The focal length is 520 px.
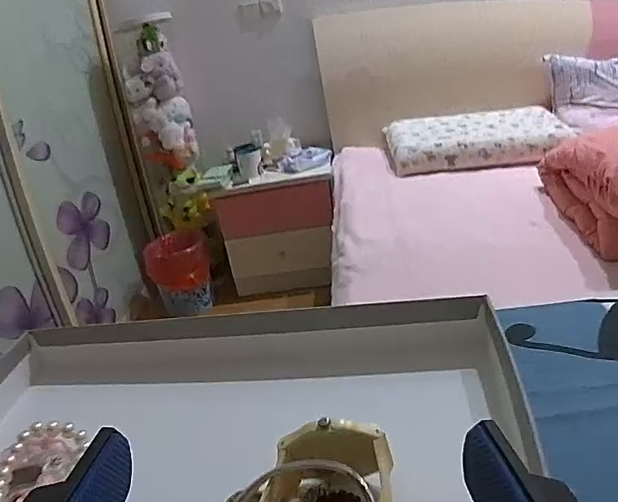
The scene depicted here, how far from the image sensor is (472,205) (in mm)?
1366

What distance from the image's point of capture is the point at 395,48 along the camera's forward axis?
192.4 centimetres

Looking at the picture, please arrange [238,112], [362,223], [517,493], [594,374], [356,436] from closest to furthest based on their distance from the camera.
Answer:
[517,493] < [356,436] < [594,374] < [362,223] < [238,112]

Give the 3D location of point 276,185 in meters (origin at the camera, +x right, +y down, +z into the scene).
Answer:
(-0.116, -0.240, 1.875)

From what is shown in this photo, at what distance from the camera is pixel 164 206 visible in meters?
2.142

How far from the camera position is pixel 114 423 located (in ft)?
0.940

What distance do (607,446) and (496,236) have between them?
3.330 feet

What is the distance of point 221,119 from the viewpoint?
2.136 metres

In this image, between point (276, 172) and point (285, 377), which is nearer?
point (285, 377)

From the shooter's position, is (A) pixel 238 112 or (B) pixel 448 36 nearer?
(B) pixel 448 36

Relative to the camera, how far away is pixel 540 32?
5.985 feet

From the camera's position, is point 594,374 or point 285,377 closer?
point 594,374

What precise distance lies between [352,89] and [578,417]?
75.19 inches

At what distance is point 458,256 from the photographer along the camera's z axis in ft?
3.633

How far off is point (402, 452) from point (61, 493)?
18.5 cm

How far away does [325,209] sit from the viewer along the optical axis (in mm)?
1893

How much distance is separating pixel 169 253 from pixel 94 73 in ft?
2.731

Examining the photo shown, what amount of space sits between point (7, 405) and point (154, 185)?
192.5 centimetres

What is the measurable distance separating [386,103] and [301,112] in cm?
35.6

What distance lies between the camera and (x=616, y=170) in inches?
35.98

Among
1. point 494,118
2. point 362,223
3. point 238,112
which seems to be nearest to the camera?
point 362,223

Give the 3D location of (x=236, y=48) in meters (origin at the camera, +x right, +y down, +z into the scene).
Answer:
(-0.295, -0.844, 2.025)

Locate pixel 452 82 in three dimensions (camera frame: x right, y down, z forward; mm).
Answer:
(567, -676, 1939)
